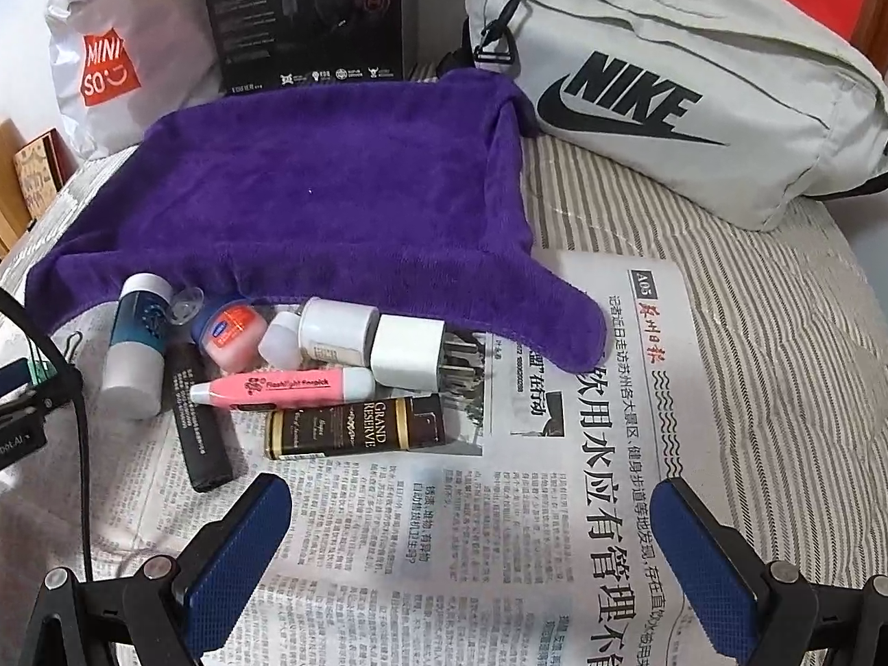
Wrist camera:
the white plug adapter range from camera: 17 cm
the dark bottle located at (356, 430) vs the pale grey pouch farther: The pale grey pouch
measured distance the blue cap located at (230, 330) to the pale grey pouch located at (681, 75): 31 cm
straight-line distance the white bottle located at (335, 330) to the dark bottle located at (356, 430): 4 cm
